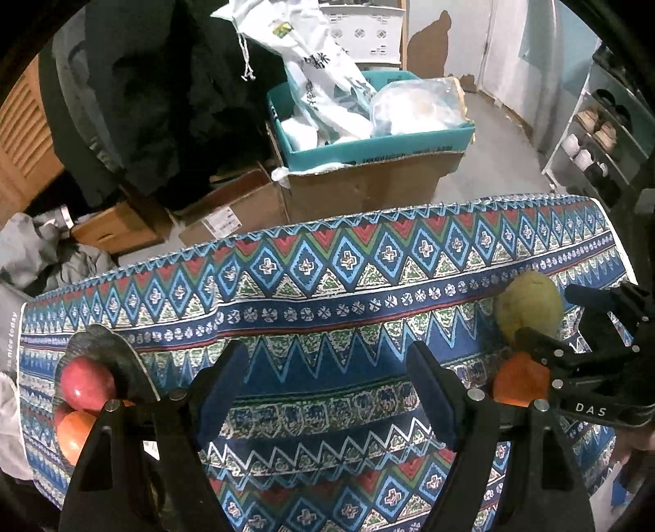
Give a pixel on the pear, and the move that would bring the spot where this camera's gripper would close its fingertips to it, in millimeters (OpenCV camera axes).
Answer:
(530, 305), offset (159, -12, 16)

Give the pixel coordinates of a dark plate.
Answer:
(102, 348)

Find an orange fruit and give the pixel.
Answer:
(74, 434)

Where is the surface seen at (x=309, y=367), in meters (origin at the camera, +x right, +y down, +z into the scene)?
(-0.012, 0.068, 0.179)

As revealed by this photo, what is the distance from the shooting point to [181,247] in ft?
2.301

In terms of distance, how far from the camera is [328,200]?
0.423 metres

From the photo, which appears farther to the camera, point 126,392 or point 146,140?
point 146,140

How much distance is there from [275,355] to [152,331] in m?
0.144

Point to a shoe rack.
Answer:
[594, 135]

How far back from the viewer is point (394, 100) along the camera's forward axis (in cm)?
34.5

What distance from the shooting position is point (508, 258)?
21.3cm

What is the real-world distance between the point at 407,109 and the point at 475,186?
22.35 inches

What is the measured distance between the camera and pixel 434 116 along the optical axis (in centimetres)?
36.0

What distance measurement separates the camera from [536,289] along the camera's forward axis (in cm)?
14.8

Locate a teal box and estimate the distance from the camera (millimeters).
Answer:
(369, 143), 332 millimeters

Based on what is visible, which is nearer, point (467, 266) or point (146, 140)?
point (467, 266)

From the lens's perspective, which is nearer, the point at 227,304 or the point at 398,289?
the point at 227,304

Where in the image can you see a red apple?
(88, 385)

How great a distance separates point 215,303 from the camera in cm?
19.6

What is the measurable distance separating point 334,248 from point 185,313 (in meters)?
0.153

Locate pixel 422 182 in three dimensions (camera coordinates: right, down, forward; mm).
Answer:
(191, -184, 446)

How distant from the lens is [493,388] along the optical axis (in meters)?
0.158

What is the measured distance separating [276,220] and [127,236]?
1.667 feet
